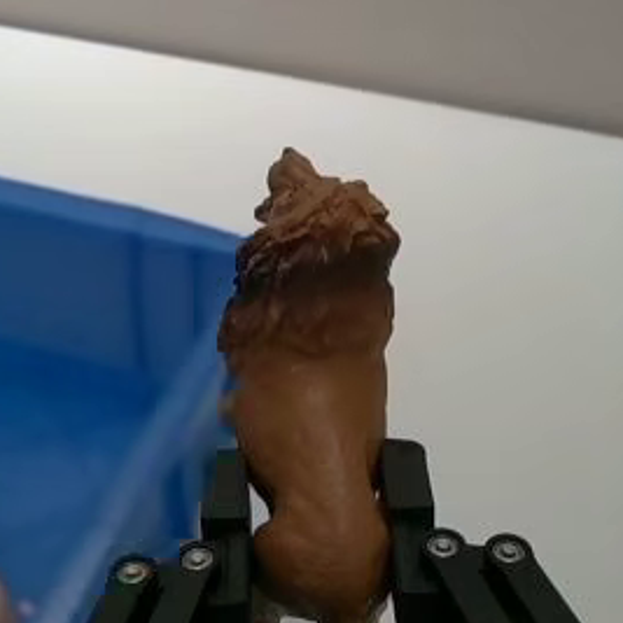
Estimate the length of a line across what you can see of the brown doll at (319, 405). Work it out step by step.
Actual size ≈ 2.8 cm
Edges: (229, 403), (383, 408)
Apparent size = √((383 − 229)² + (408 − 403)²) = 154 px
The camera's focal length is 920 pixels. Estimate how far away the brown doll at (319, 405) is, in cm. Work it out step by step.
Depth = focal length × actual size ÷ apparent size = 920 × 2.8 ÷ 154 = 16.7 cm
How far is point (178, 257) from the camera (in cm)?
31.3
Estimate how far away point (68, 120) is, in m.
0.508
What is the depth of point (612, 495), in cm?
31.9
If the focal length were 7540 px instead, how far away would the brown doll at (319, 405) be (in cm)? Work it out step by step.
Depth = focal length × actual size ÷ apparent size = 7540 × 2.8 ÷ 154 = 137.1 cm
